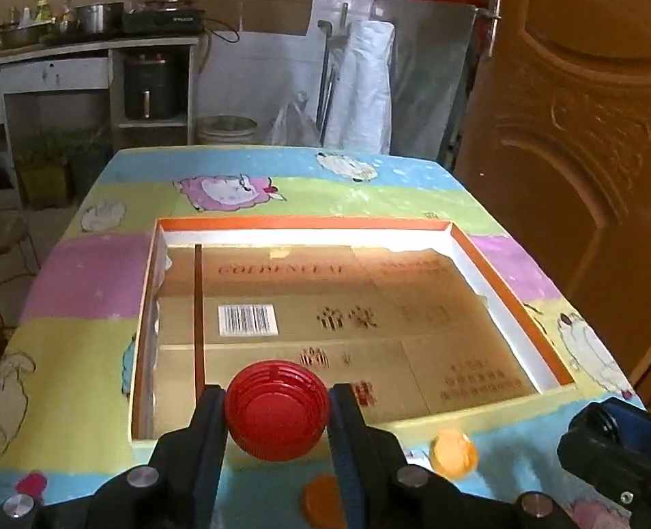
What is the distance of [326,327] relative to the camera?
31.1cm

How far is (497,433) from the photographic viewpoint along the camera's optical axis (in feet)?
0.84

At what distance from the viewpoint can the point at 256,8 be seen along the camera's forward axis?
1749 mm

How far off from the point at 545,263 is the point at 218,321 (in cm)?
74.3

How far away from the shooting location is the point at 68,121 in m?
1.59

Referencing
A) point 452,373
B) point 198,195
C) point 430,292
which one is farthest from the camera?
point 198,195

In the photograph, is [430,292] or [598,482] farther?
[430,292]

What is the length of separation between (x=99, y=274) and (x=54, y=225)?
149.1 centimetres

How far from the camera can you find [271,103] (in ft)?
6.54

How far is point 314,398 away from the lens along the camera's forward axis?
0.12 m

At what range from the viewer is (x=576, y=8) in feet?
2.04

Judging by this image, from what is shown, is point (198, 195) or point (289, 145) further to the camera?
point (289, 145)

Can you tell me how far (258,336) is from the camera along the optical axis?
0.967ft

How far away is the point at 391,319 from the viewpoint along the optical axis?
32.9 centimetres

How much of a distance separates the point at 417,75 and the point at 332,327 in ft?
5.09

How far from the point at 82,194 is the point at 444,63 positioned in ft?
5.24

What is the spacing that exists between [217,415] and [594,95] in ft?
2.74

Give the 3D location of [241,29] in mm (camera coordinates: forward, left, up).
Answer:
(1790, 376, 1153)

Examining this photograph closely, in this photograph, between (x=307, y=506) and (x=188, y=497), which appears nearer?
(x=188, y=497)

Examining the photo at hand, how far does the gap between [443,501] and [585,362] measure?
13.83 inches

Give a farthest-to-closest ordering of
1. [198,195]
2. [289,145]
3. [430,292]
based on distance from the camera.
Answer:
[289,145], [198,195], [430,292]

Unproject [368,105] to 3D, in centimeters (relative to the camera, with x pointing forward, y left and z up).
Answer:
(141.0, -16.2, 56.2)

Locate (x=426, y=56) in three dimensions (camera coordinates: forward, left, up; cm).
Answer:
(153.5, -43.1, 84.9)
